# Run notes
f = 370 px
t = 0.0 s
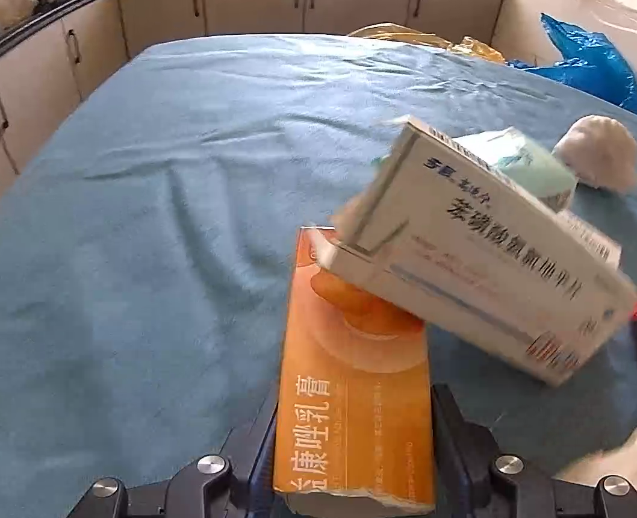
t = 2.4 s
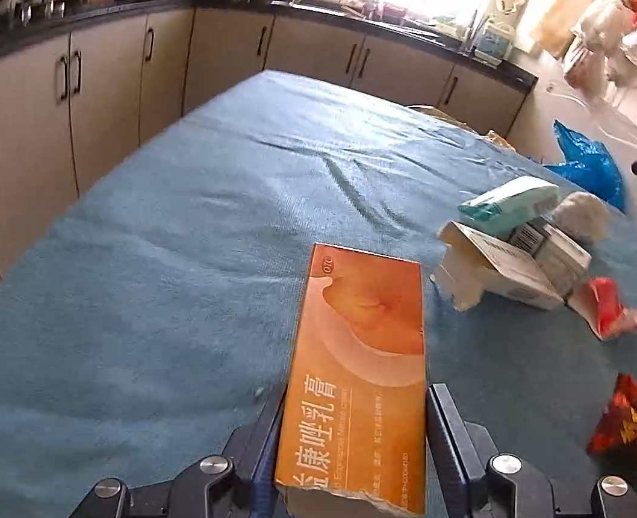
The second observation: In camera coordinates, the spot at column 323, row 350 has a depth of 4.3 inches.
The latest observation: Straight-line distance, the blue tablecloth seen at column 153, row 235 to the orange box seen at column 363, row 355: 5.9 inches.
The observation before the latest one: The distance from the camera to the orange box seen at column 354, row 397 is 3.7 inches.
